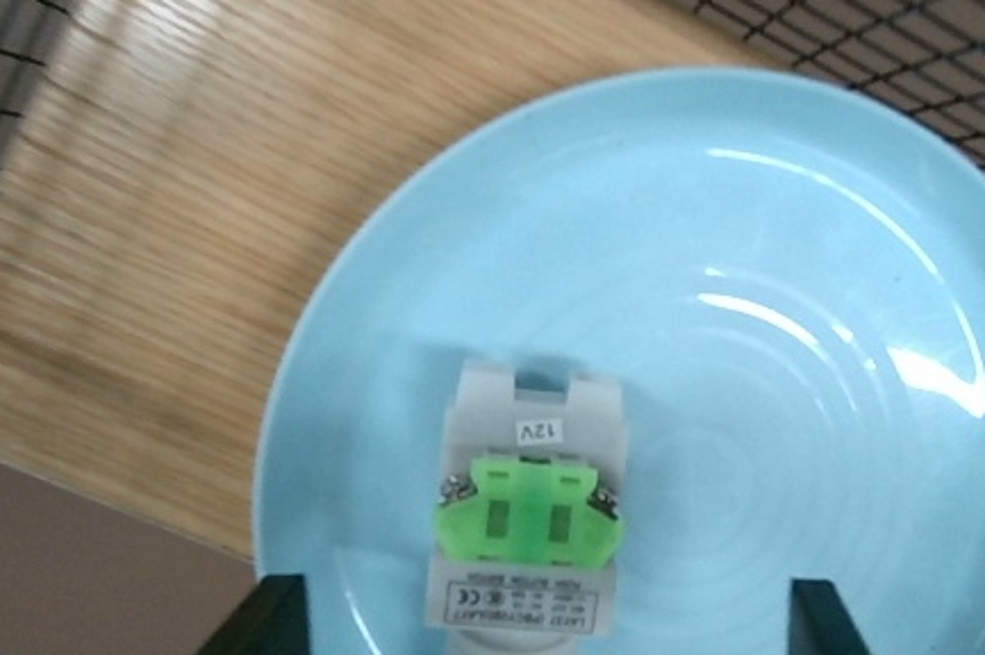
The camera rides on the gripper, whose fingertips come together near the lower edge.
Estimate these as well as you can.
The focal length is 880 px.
(1) Can you see if the plate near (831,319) is left of the fingertips?
a) No
b) Yes
Solution: a
(2) how far away is the plate from the camera in this shot
a) 52.6 cm
b) 32.7 cm
c) 20.3 cm
Solution: c
